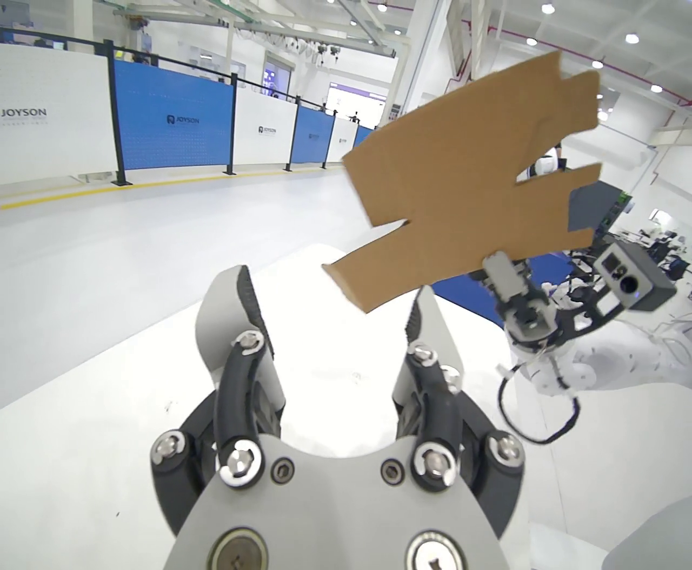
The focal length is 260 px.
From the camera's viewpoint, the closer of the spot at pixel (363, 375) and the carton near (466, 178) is the carton near (466, 178).
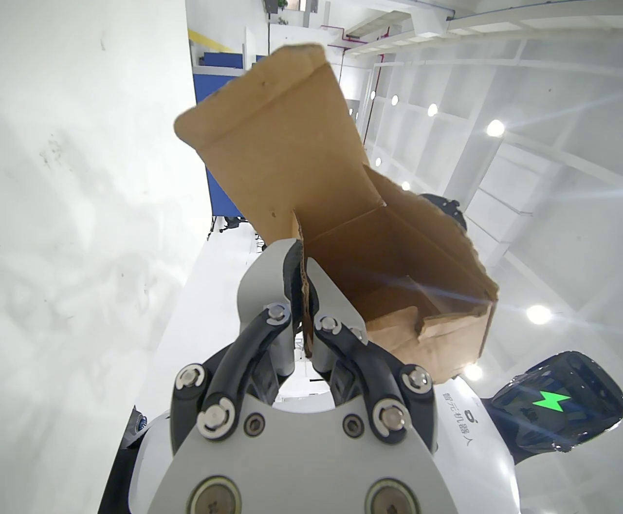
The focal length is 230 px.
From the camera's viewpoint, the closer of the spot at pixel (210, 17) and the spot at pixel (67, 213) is the spot at pixel (67, 213).
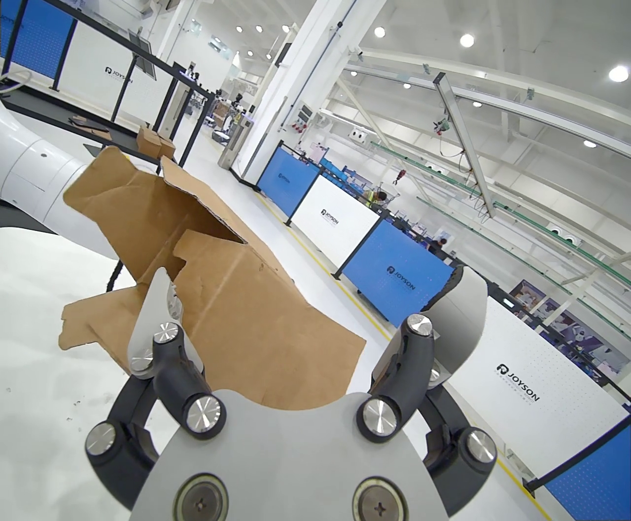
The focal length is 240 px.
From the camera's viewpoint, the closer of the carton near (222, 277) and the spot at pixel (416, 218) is the carton near (222, 277).
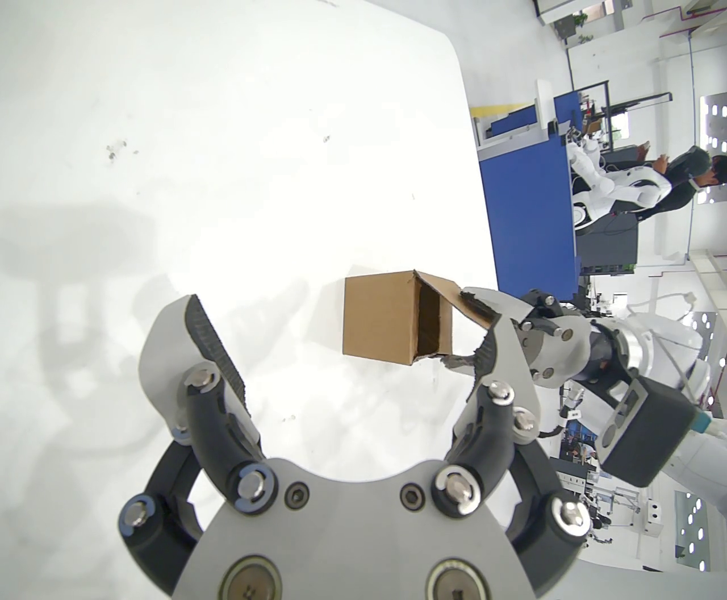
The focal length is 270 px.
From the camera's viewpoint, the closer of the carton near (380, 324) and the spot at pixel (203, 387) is the spot at pixel (203, 387).
